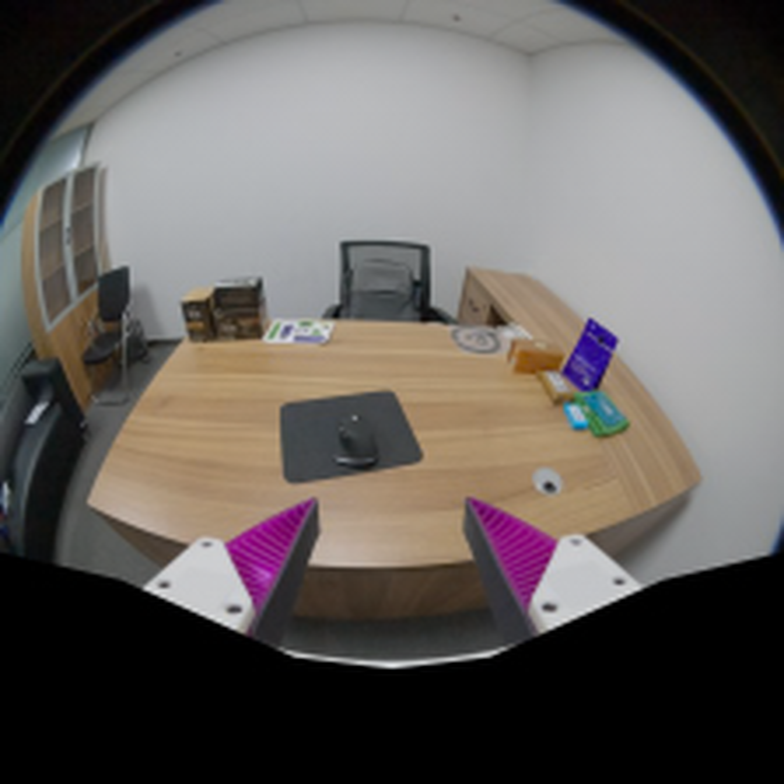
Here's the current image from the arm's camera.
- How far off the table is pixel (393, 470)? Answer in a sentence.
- It's 0.0 centimeters up.
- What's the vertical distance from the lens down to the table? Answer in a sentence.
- It's 44.9 centimeters up.
